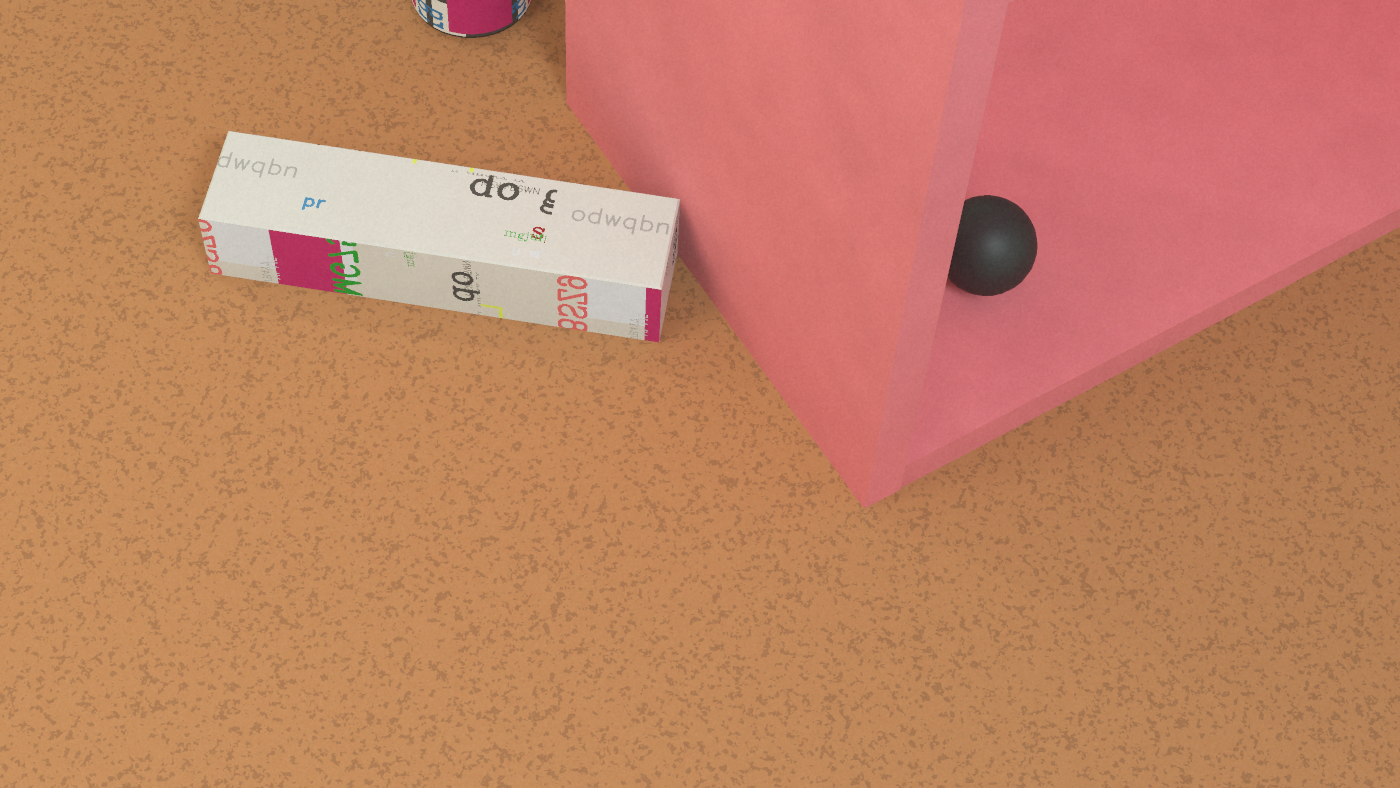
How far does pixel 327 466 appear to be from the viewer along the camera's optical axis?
2.961ft

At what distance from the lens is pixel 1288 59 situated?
1012 millimetres

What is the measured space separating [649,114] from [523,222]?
65 millimetres

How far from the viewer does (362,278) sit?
3.064 ft

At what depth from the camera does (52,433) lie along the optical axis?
0.906 m

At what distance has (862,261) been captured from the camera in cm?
80.2

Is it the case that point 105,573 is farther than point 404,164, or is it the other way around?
point 404,164

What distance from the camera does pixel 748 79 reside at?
820 mm

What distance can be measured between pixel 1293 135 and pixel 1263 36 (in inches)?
2.17

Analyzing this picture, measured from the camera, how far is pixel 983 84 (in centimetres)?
70.2

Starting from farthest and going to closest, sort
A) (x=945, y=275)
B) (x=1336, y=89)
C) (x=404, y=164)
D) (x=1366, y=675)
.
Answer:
(x=1336, y=89) → (x=404, y=164) → (x=1366, y=675) → (x=945, y=275)

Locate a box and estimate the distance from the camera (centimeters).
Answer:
(441, 235), 91.7 centimeters

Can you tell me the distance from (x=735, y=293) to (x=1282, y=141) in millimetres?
249

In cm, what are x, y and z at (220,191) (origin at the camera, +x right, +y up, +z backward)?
(-18.9, 8.0, -92.4)

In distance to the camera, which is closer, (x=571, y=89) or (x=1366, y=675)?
(x=1366, y=675)

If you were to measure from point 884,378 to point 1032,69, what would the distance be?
0.233 metres

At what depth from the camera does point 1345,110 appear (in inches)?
39.28

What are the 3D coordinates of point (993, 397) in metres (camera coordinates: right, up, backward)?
(0.114, -0.001, -0.912)
